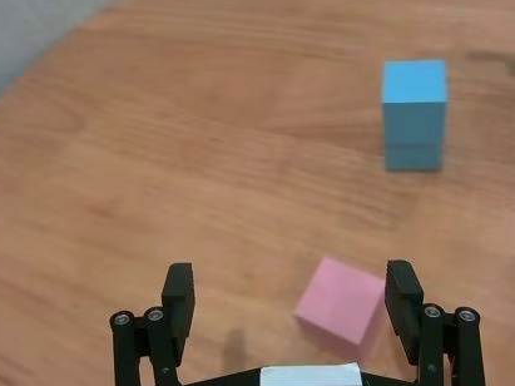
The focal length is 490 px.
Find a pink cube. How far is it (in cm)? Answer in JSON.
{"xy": [341, 306], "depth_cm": 20.5}
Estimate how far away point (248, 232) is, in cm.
27.6
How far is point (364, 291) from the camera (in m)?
0.21
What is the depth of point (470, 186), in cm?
26.3
